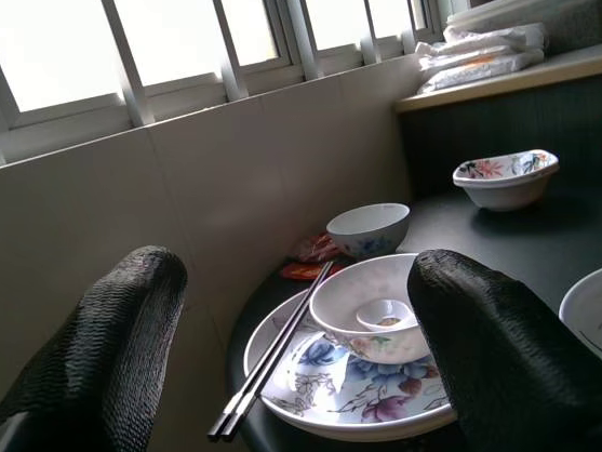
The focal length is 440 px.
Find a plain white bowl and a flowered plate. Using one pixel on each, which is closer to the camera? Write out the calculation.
Plain white bowl: at (358, 237), depth ≈ 54.0 cm
Flowered plate: at (336, 396), depth ≈ 34.6 cm
Depths: 34.6 < 54.0
Closer: flowered plate
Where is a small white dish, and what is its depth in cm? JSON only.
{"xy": [505, 183], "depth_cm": 57.2}
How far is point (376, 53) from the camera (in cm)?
95.6
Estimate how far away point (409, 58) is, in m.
0.921
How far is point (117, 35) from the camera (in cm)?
56.3
